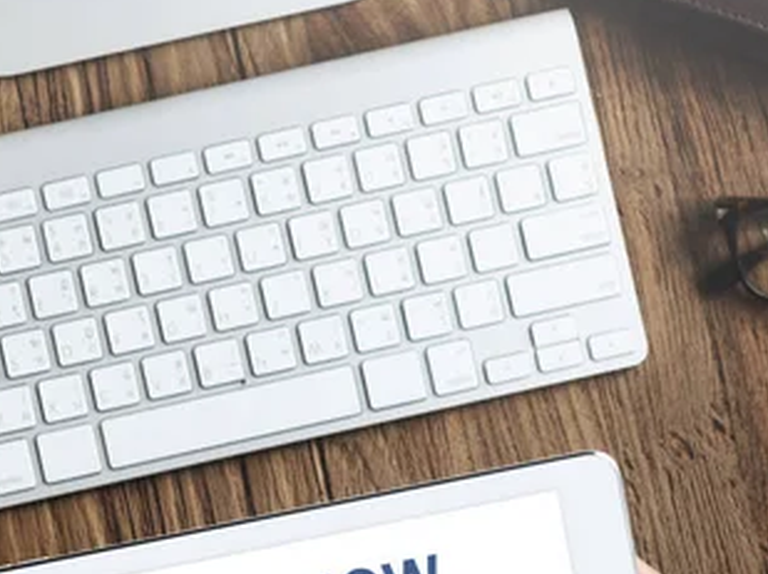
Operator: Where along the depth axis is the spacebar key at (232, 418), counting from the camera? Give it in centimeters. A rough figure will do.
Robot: Approximately 80 cm
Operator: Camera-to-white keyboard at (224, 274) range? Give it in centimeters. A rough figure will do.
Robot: Approximately 80 cm
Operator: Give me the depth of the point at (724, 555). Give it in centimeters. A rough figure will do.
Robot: Approximately 82 cm
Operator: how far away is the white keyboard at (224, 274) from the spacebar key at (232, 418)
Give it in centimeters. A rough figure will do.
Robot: Approximately 5 cm
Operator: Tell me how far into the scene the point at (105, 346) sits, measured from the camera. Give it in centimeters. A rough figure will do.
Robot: Approximately 80 cm
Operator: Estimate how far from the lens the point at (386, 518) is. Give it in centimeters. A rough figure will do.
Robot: Approximately 72 cm
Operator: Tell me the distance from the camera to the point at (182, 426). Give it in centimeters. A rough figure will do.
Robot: Approximately 80 cm
